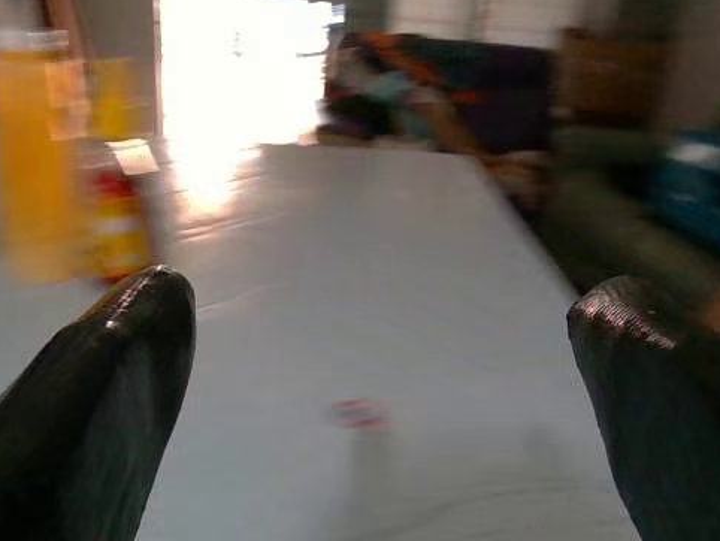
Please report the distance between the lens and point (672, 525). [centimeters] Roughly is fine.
8 centimeters
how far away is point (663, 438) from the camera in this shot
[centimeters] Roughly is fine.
8 centimeters
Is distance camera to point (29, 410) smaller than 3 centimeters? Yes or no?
No
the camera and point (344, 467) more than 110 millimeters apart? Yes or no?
Yes
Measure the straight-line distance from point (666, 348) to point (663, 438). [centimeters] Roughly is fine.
1 centimeter
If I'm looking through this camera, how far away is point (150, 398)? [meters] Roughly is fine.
0.08 meters
